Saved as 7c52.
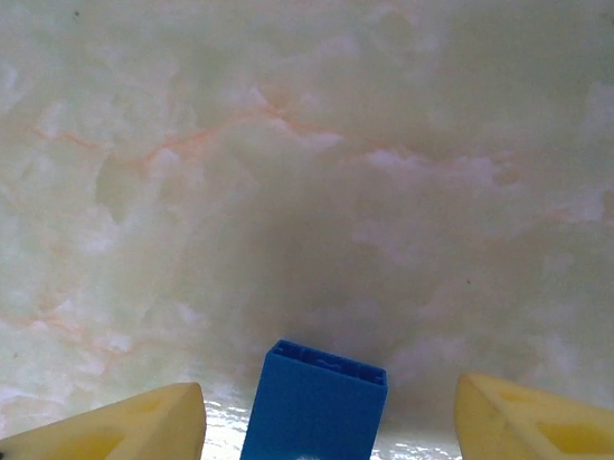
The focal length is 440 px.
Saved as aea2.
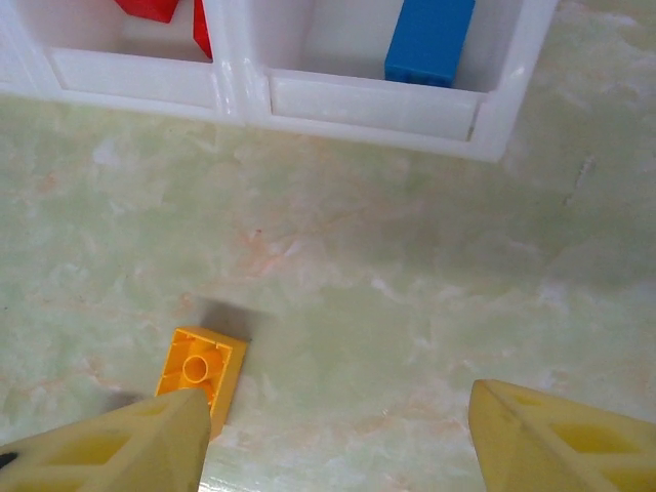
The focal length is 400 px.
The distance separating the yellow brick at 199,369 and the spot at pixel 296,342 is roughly 0.049 m.
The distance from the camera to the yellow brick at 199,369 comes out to 0.193 m.
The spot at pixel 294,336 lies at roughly 0.206 m from the camera.
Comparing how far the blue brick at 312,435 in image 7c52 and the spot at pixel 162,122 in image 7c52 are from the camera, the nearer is the blue brick at 312,435 in image 7c52.
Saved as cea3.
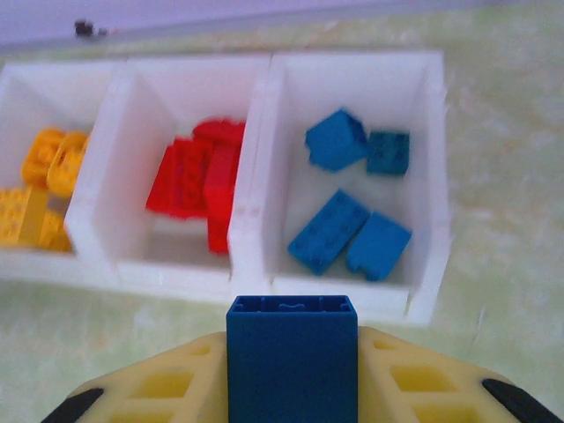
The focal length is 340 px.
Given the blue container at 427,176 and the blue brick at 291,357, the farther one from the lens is the blue container.
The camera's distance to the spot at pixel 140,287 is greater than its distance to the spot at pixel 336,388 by 0.182 m.
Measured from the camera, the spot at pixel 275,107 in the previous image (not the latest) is 0.184 m away.
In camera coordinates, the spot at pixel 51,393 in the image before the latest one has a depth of 0.227 m.
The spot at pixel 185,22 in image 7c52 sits 0.132 m from the camera.
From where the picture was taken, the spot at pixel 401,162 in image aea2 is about 0.208 m away.
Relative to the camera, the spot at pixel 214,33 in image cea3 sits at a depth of 0.383 m.
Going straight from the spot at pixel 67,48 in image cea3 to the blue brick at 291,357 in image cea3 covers 0.492 m.
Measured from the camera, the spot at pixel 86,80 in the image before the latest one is 0.204 m away.
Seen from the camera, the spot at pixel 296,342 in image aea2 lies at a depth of 0.205 m.
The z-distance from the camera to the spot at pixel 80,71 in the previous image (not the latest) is 0.202 m.
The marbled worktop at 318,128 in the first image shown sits 0.125 m from the camera.
